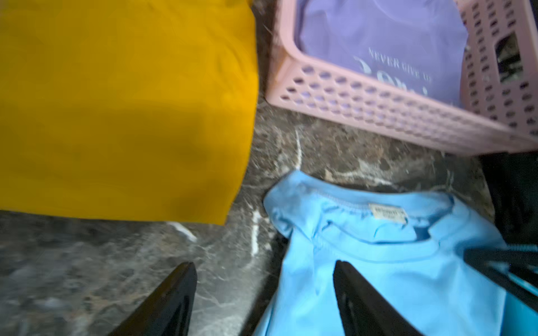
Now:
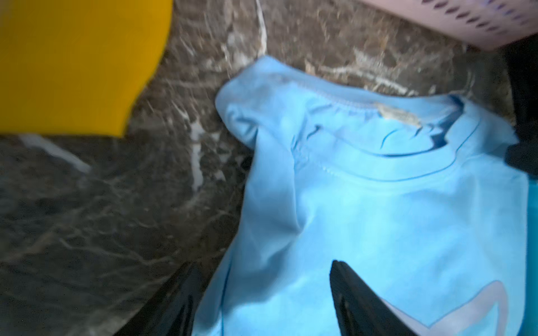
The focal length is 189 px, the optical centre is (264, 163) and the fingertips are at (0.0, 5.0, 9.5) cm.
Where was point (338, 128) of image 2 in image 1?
[343, 222]
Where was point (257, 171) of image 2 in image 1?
[290, 254]
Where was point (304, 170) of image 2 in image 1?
[320, 253]
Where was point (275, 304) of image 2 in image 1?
out of view
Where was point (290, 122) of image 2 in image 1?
[311, 220]
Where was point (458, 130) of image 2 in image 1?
[442, 227]
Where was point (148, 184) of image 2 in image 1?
[226, 251]
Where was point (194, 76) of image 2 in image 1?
[257, 181]
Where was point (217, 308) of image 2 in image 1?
out of view
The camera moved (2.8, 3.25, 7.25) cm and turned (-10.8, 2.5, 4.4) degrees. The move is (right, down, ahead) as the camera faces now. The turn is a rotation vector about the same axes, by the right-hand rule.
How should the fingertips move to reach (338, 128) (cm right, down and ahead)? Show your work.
In image 1: (343, 222)
Lens distortion: small, but non-square pixels can throw off triangulation
Depth by eye ≈ 13.5 cm
Right of the camera = (x − centre x) × depth / focal length = (338 − 264) × 13.5 / 189 = 5.3 cm
Down from the camera = (y − centre y) × depth / focal length = (128 − 163) × 13.5 / 189 = -2.5 cm
From the fingertips = (right, down, depth) − fingertips = (5.3, -2.5, 13.5) − (0.0, 5.0, 9.5) = (5.3, -7.5, 4.0) cm
Between the fingers? no
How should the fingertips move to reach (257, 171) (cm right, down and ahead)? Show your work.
In image 1: (290, 254)
Lens distortion: small, but non-square pixels can throw off triangulation
Depth by eye ≈ 10.9 cm
Right of the camera = (x − centre x) × depth / focal length = (257 − 264) × 10.9 / 189 = -0.4 cm
Down from the camera = (y − centre y) × depth / focal length = (171 − 163) × 10.9 / 189 = 0.5 cm
From the fingertips = (right, down, depth) − fingertips = (-0.4, 0.5, 10.9) − (0.0, 5.0, 9.5) = (-0.4, -4.5, 1.4) cm
Between the fingers? no
